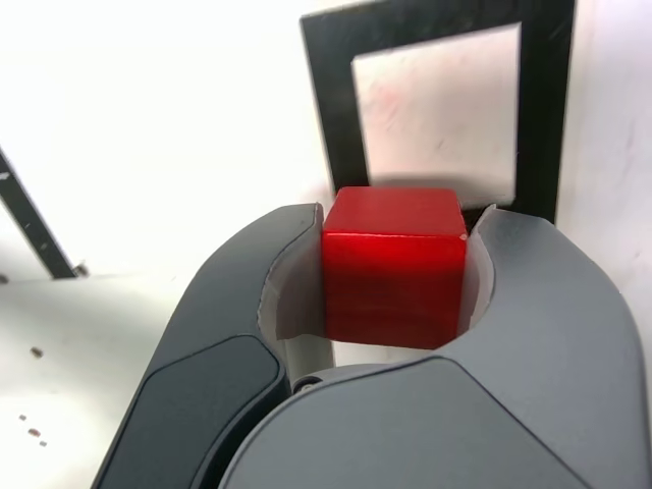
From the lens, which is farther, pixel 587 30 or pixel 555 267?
pixel 587 30

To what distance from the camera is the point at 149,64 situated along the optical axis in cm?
17.1

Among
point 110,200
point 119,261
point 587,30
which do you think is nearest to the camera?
point 587,30

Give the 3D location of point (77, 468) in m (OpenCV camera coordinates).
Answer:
(-0.233, 0.212, 0.375)

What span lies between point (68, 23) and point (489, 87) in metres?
0.177

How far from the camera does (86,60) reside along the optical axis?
0.174 metres

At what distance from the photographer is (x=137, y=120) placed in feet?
0.606

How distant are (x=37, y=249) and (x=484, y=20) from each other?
0.263m

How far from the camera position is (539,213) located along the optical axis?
0.176 meters

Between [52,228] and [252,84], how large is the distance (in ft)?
0.497

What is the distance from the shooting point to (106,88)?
0.179 meters

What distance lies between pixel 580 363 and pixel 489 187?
0.411 ft

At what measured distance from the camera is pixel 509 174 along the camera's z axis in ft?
0.556

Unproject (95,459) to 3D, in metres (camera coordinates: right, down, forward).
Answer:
(-0.209, 0.197, 0.361)

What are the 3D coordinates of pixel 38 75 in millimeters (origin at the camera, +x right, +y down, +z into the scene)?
(-131, -78, 182)

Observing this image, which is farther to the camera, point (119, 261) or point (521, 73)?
point (119, 261)

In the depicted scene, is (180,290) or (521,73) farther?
(180,290)

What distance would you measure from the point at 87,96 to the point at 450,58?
161 mm

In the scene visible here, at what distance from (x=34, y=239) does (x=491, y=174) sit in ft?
0.833

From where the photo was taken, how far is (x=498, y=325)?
68 millimetres

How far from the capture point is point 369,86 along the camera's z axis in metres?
0.161

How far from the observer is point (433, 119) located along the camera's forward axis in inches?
6.42

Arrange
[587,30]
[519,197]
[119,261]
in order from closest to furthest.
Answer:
[587,30], [519,197], [119,261]
